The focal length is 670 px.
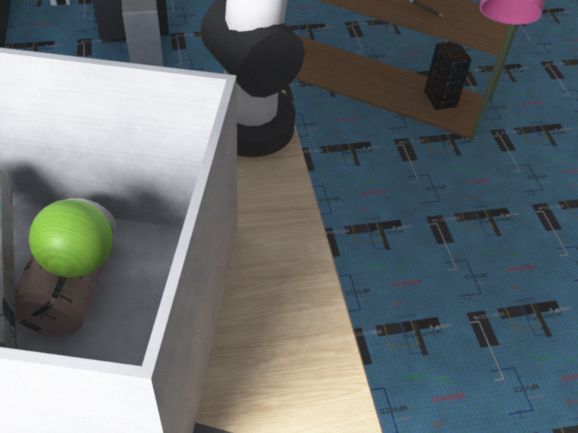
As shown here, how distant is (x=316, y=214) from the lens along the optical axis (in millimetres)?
789

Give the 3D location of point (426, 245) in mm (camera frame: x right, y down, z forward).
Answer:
(345, 72, 1681)

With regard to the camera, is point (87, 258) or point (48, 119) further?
point (48, 119)

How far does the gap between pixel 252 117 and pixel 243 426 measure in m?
0.377

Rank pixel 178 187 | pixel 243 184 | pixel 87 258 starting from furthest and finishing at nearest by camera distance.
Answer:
pixel 243 184 → pixel 178 187 → pixel 87 258

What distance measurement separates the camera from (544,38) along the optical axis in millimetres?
2302

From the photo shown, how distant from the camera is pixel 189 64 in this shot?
2108mm

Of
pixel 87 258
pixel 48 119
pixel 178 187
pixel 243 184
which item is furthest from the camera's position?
pixel 243 184

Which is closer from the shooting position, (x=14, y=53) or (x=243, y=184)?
(x=14, y=53)

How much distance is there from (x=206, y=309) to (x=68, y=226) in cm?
14.0

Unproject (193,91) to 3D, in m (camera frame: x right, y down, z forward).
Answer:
(-0.087, -0.114, 0.610)

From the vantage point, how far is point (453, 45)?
1.932 m

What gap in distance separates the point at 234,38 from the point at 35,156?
248 millimetres

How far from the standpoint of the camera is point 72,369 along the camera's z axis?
407 mm

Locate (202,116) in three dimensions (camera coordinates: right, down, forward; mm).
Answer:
(-81, -94, 632)

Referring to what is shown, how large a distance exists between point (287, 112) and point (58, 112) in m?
0.302

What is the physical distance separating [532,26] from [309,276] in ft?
6.432

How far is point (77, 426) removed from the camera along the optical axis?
18.72 inches

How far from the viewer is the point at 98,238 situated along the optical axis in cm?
59.6

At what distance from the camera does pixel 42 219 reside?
588mm

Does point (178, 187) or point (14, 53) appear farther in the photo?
point (178, 187)

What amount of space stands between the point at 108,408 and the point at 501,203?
151.6 cm

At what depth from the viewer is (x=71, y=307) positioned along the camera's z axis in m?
0.623
